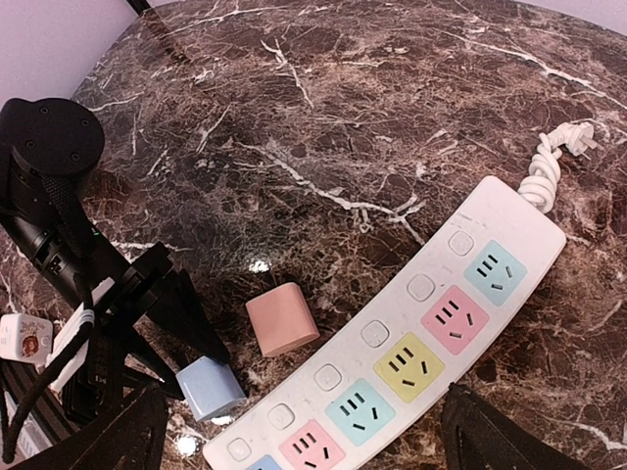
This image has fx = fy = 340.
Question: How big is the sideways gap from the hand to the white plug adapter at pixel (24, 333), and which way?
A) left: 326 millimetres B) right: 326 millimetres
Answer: A) left: 326 millimetres

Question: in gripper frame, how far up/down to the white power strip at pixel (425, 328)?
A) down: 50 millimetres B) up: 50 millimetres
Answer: A) down: 50 millimetres

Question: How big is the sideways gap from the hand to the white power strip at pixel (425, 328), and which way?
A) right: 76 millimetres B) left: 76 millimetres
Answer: A) right: 76 millimetres

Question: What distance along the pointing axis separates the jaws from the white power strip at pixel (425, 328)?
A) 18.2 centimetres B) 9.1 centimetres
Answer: B) 9.1 centimetres

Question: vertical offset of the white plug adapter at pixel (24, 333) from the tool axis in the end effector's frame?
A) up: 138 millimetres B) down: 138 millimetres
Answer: B) down: 138 millimetres

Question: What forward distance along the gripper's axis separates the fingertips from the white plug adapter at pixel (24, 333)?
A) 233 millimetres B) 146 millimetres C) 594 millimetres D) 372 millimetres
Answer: B) 146 millimetres

